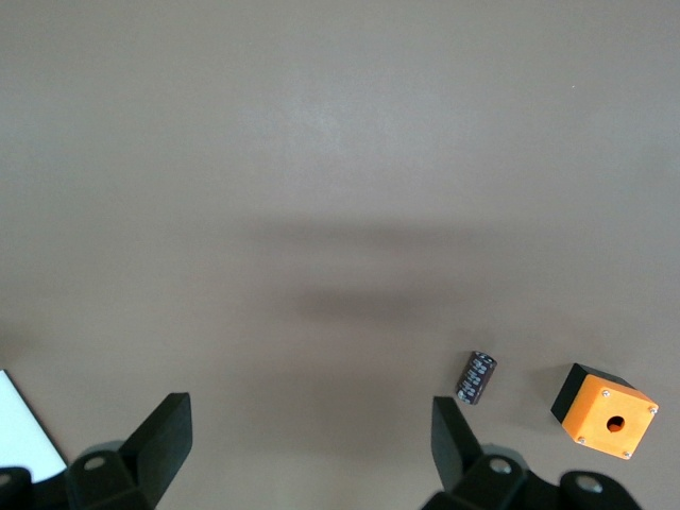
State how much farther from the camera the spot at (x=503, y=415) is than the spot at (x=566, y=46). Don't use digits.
Four inches
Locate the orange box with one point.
(x=606, y=411)
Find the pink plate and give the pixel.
Not in frame
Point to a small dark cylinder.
(x=479, y=377)
